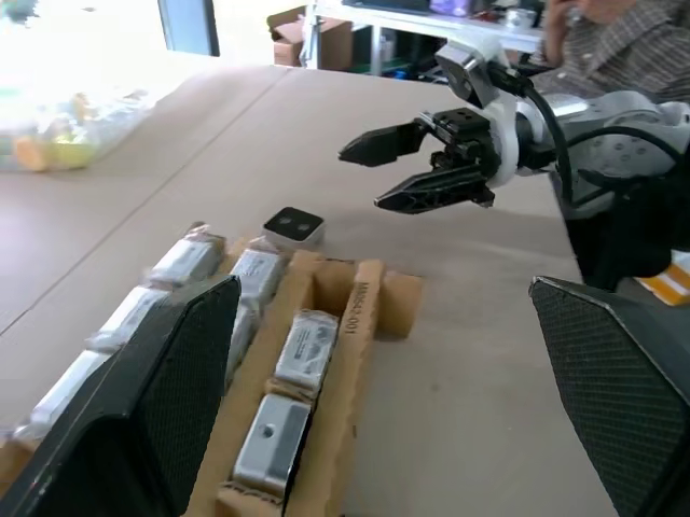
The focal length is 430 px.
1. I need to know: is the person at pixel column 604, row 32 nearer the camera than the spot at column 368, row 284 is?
No
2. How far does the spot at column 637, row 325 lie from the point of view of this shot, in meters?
0.067 meters
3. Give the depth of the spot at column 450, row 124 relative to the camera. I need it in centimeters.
30.3 centimeters
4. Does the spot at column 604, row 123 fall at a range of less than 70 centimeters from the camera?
Yes
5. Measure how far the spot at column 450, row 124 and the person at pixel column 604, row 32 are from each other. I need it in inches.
31.8 inches
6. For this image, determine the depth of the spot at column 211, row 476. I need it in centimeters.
17.8 centimeters
